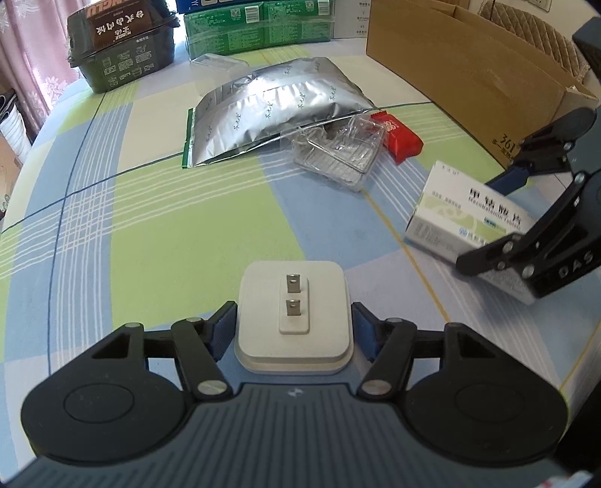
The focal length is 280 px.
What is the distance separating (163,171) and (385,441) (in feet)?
0.89

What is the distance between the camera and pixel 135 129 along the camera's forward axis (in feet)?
0.95

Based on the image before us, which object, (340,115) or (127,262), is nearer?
(127,262)

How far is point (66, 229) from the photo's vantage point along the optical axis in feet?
0.68

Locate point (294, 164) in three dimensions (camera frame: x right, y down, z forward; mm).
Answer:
(-1, -68, 247)

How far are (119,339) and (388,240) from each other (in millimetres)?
181

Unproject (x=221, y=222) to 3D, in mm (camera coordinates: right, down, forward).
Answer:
(-57, -14, 212)

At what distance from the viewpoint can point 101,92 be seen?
14.07 inches

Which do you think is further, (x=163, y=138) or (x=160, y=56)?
(x=160, y=56)

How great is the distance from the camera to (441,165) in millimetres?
200

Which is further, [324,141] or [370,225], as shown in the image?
[324,141]

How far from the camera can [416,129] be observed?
28.3 centimetres

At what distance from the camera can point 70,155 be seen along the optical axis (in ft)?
0.88

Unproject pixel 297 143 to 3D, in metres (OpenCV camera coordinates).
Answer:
(0.002, -0.084, 0.236)

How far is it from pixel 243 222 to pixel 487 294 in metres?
0.20

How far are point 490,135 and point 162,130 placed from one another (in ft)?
1.25

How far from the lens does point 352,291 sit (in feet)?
0.59

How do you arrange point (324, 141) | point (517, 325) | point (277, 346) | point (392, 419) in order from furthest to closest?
1. point (324, 141)
2. point (517, 325)
3. point (277, 346)
4. point (392, 419)

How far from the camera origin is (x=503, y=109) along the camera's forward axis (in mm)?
217

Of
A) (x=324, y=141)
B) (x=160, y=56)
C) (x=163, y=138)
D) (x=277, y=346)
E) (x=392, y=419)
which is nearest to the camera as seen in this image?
(x=392, y=419)

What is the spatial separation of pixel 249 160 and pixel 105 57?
345 mm

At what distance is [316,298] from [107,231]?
7.54 inches

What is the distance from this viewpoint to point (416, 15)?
25.8 centimetres
